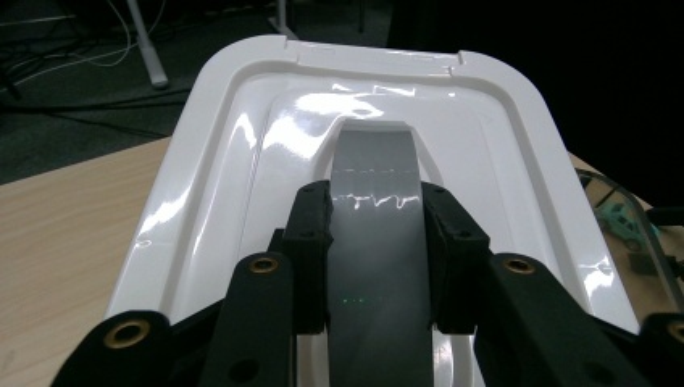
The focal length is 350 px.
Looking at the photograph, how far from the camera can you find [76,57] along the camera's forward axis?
5.783 ft

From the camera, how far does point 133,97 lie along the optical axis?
1580mm

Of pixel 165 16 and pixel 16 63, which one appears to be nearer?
pixel 16 63

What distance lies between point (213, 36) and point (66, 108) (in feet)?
2.918

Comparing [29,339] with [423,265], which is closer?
[423,265]

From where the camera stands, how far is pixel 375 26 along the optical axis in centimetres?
217.0

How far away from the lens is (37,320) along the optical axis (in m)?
0.303

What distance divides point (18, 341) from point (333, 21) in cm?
224.0

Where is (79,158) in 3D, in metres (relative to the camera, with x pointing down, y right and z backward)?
(-0.130, -0.972, -1.286)

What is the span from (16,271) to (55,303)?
0.194ft

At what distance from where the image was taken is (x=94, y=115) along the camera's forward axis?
146.9 centimetres

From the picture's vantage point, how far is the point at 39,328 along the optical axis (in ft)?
0.978

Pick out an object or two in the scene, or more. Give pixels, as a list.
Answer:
- lid (244, 136)
- grey handle (375, 162)

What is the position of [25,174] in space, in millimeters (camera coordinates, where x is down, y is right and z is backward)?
(-66, -1108, -1213)

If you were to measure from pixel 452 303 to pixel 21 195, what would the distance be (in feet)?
1.617

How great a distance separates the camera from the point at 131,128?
1.425 meters

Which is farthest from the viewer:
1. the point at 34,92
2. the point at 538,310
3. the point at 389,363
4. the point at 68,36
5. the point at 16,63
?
the point at 68,36

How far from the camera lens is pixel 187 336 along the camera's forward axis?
69 mm
